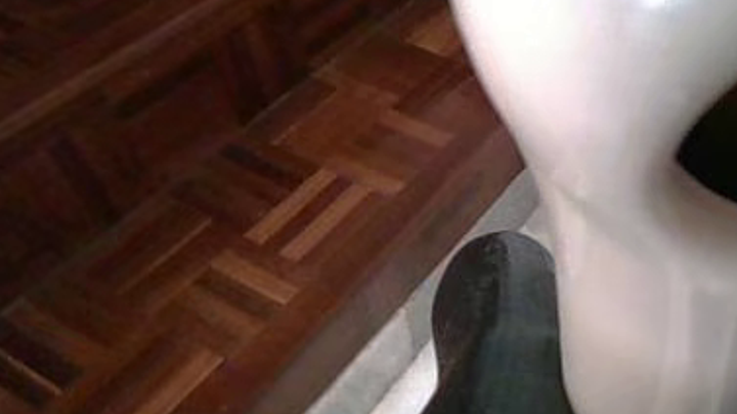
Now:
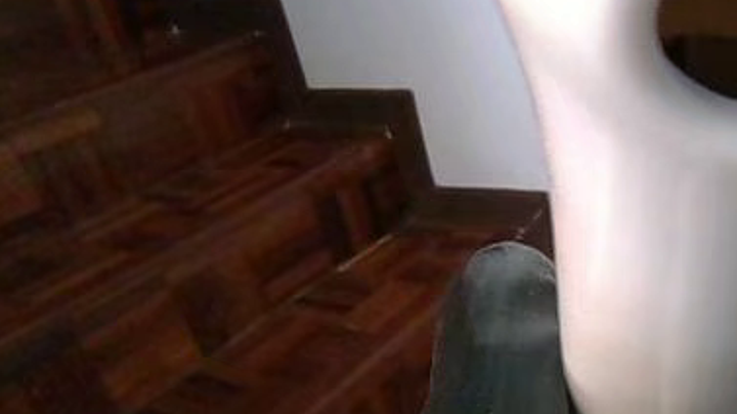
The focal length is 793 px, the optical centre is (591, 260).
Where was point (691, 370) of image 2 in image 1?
moved
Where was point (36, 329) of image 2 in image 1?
out of view
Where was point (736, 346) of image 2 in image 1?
moved
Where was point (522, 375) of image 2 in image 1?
on the gripper
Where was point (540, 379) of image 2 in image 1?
on the gripper
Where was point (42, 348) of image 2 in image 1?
out of view
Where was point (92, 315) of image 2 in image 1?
out of view
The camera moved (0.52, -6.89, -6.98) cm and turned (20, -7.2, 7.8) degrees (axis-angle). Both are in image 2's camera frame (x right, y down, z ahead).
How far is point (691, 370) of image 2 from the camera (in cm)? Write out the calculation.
Match in image 1: it moved, so can't triangulate
Depth by eye ≈ 6.4 cm
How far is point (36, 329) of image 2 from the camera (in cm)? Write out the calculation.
Match in image 1: out of view, so can't triangulate
Depth by eye ≈ 85.8 cm
